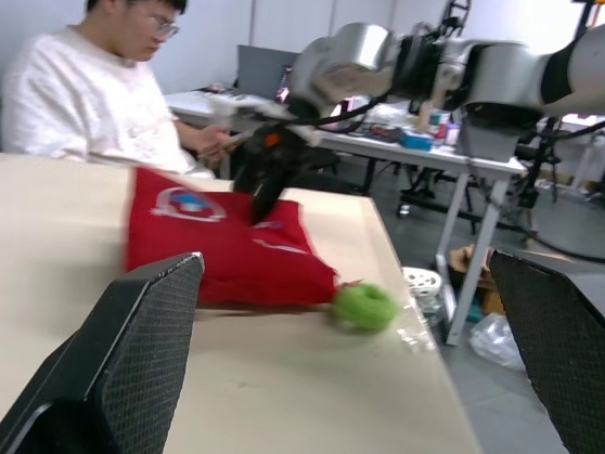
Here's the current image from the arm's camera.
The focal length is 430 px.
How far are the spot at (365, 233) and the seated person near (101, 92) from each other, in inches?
28.0 inches.
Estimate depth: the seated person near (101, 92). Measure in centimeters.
93.5 centimeters.
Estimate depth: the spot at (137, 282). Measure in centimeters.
7.6 centimeters.
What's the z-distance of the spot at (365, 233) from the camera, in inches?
21.8 inches.
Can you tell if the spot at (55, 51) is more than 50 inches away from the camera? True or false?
False.
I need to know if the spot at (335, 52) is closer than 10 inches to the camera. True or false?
False.
